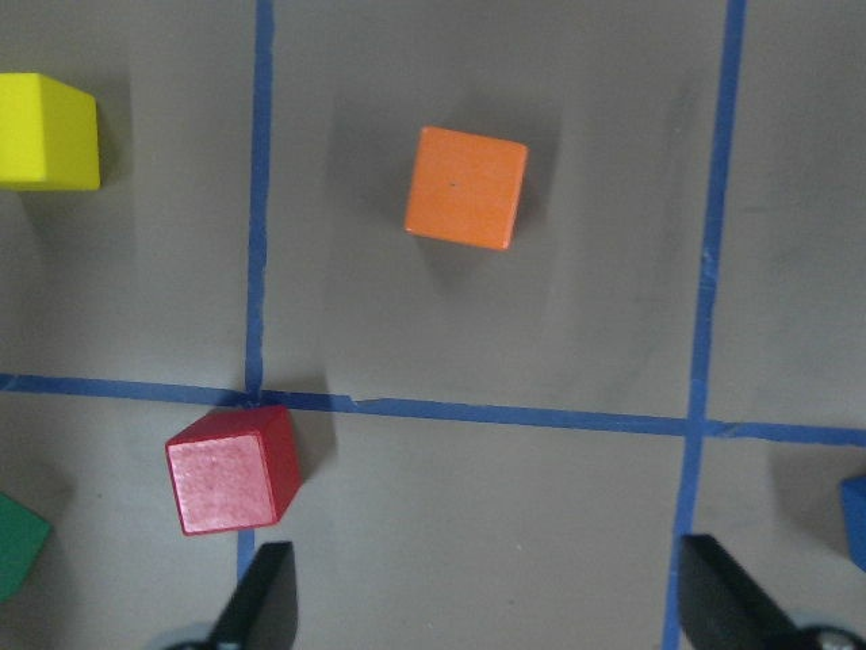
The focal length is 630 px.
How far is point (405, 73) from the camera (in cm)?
32.6
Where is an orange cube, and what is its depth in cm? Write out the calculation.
Location: (467, 179)
Endpoints: (413, 178), (518, 198)
Apparent size = √((518 - 413)² + (198 - 178)²) = 107 px
Real size ≈ 4.9 cm
Depth = focal length · real size / apparent size = 630 · 4.9 / 107 = 28.9 cm
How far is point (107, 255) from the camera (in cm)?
34.1
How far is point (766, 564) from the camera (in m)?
0.35
